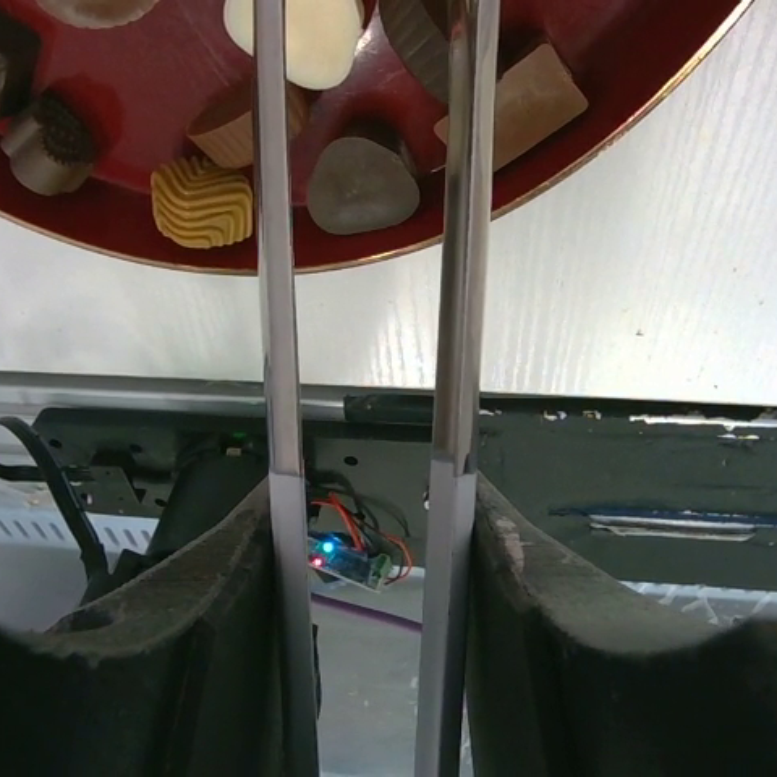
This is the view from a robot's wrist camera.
Aligning the TCP with the red plate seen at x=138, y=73 requires a shift to the left.
The approach-axis offset between the TCP and the red plate is 13 cm.
